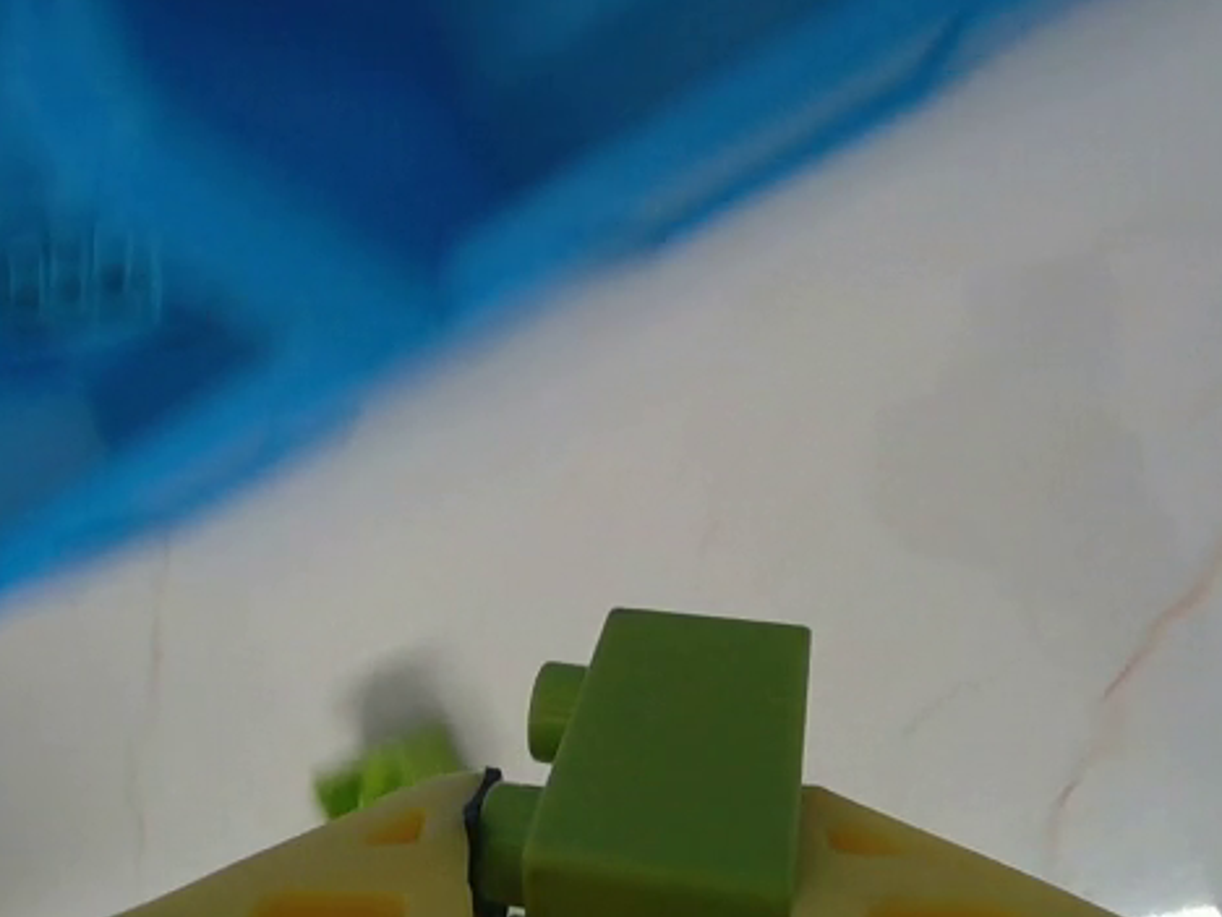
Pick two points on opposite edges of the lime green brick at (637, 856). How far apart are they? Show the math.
Physical size ≈ 1.9 cm
Edges: (526, 849), (794, 866)
Apparent size = sqrt((794 - 526)^2 + (866 - 849)^2) = 269 px
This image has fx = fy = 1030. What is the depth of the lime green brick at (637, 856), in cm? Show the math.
Depth = focal length * physical size / apparent size = 1030 * 1.9 / 269 = 7.3 cm
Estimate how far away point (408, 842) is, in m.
0.079
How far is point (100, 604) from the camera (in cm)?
31.9
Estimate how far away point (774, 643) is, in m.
0.091
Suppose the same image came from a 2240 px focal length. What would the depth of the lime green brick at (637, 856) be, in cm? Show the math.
Depth = focal length * physical size / apparent size = 2240 * 1.9 / 269 = 15.8 cm
